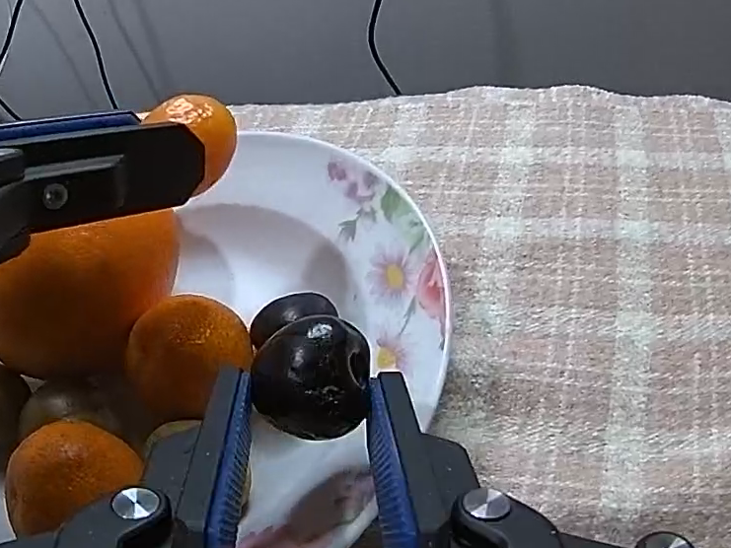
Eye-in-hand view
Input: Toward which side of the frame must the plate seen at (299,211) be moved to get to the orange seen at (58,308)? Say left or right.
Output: left
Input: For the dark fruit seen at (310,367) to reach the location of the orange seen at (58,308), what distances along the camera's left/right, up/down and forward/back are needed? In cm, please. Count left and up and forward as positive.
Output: [+7.0, +0.4, +4.8]
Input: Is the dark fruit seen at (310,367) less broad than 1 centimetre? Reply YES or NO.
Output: NO.
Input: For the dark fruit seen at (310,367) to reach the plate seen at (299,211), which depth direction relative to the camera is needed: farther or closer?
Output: farther
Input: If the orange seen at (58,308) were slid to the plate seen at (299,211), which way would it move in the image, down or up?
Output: up
